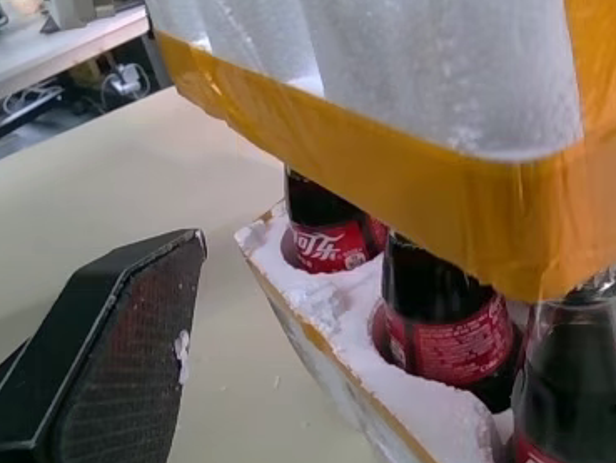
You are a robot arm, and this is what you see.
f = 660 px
The spot at pixel <536, 248> has a depth from the camera of 10 cm.
The distance separating the spot at pixel <600, 371> and the spot at pixel <313, 283> is roughly 15 cm.
A string stretched from the spot at pixel <444, 335> to the spot at pixel <366, 407> would measure 5 cm.
From where the picture was taken, the spot at pixel <313, 283> is about 29 cm away.
The distance from the camera to the spot at pixel <600, 371> is 16 cm.
The estimated depth of the spot at pixel <366, 407> from the camera is 24 cm.
